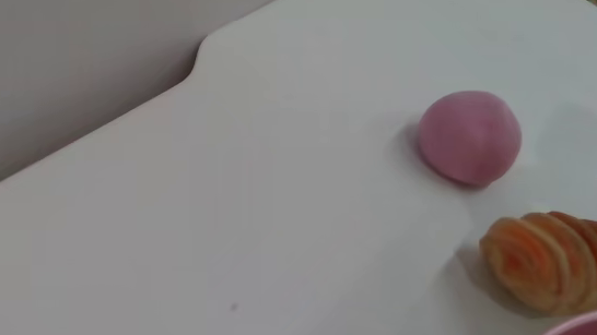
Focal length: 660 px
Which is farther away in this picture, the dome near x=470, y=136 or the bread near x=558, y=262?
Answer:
The dome
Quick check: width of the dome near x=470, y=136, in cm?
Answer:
6.4 cm
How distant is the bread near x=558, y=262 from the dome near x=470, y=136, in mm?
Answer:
103 mm
